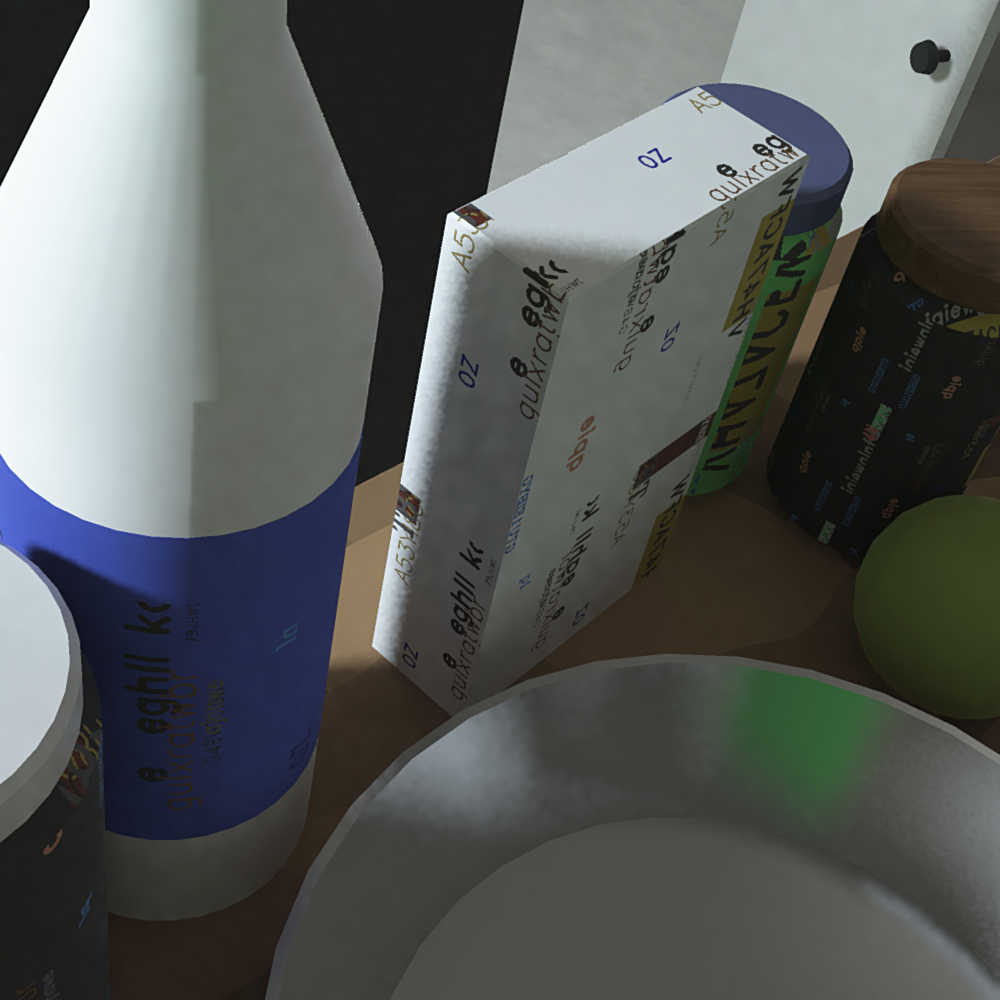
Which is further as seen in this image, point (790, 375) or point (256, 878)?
point (790, 375)

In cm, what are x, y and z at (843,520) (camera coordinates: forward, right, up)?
(52.1, 11.4, -0.7)

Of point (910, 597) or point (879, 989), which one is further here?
point (910, 597)

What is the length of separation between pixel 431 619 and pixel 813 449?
0.489 feet

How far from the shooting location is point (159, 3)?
0.242 m

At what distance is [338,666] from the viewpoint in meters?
0.470

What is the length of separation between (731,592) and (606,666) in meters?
0.101

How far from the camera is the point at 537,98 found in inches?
87.76

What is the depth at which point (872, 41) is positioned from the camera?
53.96 inches

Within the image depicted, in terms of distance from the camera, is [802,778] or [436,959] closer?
[436,959]

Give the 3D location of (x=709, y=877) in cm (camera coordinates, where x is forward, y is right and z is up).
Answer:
(43.7, 5.8, -10.5)

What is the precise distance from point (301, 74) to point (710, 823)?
10.32 inches

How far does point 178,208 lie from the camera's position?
0.259 m

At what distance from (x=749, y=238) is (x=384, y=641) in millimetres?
161

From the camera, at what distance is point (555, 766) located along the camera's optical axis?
43.0 cm

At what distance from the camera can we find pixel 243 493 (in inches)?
11.59

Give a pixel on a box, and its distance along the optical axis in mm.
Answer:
[573,387], 376 mm

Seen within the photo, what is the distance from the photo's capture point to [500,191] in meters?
0.368
